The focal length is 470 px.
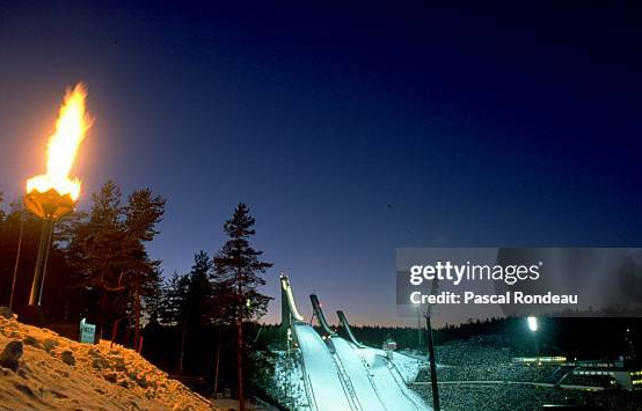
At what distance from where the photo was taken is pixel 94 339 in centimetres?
1765

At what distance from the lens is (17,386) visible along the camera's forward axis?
818 cm

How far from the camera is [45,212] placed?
18.1 metres

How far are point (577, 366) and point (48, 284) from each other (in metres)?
68.2

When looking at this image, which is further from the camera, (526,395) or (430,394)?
(430,394)

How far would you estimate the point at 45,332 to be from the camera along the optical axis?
581 inches

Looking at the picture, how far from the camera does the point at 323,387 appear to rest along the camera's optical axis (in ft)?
225

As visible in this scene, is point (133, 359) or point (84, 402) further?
point (133, 359)

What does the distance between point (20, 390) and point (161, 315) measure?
176 ft

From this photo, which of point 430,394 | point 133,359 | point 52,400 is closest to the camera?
point 52,400

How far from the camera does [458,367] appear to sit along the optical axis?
7877 cm

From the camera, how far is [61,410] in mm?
8282

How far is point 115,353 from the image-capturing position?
16.7 metres

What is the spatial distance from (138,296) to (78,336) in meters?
22.1

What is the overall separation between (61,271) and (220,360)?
19701 millimetres

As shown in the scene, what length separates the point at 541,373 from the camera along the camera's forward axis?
213 ft

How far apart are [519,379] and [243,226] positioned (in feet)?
159

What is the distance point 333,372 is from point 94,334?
218 ft

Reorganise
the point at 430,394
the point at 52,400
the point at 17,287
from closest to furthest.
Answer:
the point at 52,400
the point at 17,287
the point at 430,394

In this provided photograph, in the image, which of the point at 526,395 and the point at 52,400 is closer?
the point at 52,400

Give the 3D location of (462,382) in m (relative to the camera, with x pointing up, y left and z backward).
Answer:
(-26.47, -21.20, -69.14)

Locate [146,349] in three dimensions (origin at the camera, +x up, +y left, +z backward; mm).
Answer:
(-19169, 23227, -62841)

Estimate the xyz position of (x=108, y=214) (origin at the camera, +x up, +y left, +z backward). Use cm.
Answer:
(-80, 1820, -4050)
